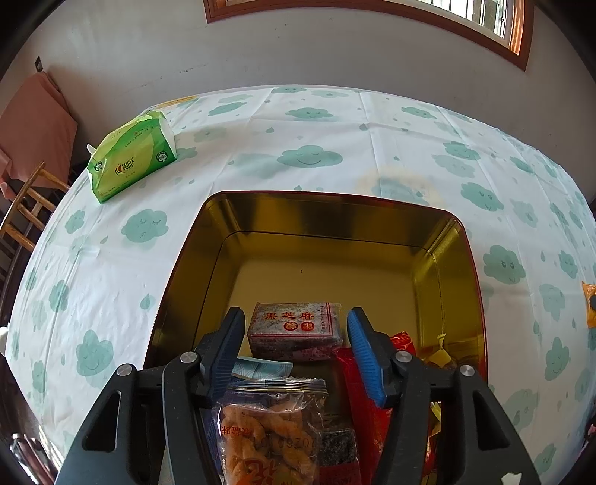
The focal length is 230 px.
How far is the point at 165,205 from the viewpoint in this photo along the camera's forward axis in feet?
0.710

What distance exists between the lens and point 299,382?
0.094 metres

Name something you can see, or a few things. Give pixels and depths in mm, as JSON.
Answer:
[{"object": "tin", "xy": [328, 212], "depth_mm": 150}, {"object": "green tissue pack", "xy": [130, 156], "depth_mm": 218}]

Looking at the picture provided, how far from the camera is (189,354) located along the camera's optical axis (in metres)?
0.071

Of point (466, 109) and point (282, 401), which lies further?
point (466, 109)

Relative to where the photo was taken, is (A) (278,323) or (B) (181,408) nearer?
(B) (181,408)

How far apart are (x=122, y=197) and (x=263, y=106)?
25.8 centimetres

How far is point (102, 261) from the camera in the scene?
0.609 feet

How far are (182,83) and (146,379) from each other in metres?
1.410

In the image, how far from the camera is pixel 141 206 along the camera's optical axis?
8.68 inches

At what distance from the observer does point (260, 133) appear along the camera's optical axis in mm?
273

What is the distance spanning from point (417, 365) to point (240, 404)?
0.072 meters

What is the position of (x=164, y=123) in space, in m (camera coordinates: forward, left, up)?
(0.252, 0.190, 0.187)

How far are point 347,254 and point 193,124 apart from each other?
339 millimetres

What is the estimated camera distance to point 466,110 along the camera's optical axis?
74.0cm

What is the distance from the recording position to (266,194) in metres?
0.144

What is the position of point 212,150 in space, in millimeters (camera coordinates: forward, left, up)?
(261, 108, 132)

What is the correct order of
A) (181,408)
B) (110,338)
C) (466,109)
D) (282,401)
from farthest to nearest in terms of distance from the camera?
(466,109) → (110,338) → (282,401) → (181,408)
